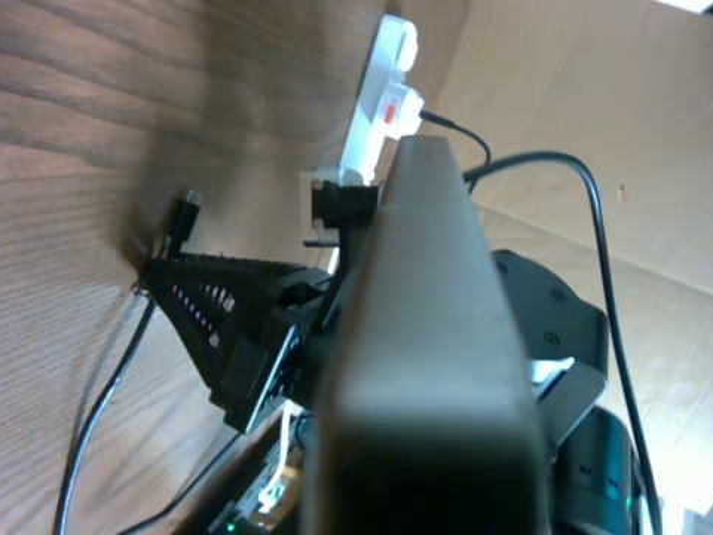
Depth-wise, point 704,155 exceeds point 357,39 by 32 centimetres.
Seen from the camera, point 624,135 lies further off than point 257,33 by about 50 centimetres.
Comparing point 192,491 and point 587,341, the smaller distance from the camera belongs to point 587,341.
